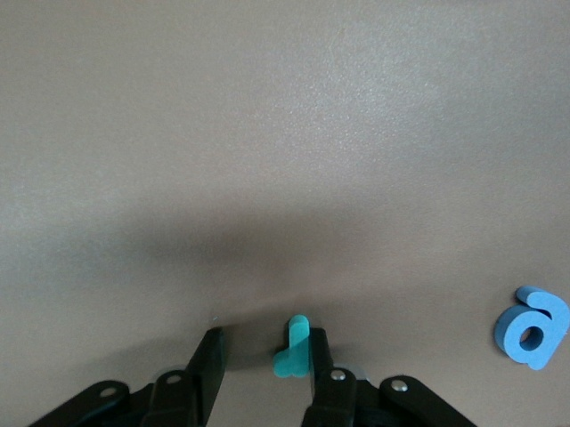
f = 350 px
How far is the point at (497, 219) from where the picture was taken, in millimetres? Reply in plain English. The point at (497, 219) has a depth from the camera of 145 millimetres.
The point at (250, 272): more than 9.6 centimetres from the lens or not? yes
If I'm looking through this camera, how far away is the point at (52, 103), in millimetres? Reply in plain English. From where the picture was taken, the point at (52, 103) is about 139 millimetres away.
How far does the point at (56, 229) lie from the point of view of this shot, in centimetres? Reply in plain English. The point at (56, 229) appears at a camera distance of 14.6 centimetres.
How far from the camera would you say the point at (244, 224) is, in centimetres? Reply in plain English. The point at (244, 224) is at a depth of 14.6 centimetres.
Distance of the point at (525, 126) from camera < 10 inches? yes
